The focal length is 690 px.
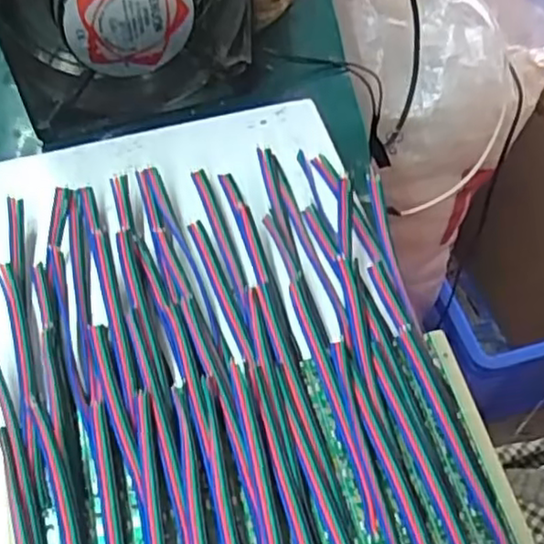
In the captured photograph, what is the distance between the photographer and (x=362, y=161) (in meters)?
0.358

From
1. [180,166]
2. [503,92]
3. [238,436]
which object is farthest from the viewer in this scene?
[503,92]

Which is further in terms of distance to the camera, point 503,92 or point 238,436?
point 503,92

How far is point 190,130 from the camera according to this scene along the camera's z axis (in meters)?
0.323

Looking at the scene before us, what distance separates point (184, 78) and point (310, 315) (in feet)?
0.559

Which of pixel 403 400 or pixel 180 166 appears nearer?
pixel 403 400

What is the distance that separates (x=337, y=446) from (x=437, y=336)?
0.194ft

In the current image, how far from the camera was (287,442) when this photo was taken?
0.235 meters

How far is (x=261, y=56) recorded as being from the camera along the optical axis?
15.20 inches

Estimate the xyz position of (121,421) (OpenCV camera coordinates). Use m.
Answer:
(-0.053, 0.053, 0.235)

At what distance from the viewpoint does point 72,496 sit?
0.739 ft

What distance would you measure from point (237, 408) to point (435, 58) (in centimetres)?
48.4

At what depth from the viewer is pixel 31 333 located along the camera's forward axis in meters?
0.250

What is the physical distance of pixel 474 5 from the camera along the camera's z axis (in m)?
0.643

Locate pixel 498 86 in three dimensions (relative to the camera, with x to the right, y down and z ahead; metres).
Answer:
(0.202, -0.164, 0.646)

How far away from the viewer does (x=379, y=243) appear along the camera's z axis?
276 mm

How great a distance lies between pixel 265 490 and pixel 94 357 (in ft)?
0.257

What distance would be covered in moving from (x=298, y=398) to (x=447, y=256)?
0.646m

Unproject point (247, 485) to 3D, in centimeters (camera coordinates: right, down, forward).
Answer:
(-0.9, 7.3, 22.8)

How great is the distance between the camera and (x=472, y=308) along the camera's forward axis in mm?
1107

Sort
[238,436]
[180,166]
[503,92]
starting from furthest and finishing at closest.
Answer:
[503,92]
[180,166]
[238,436]
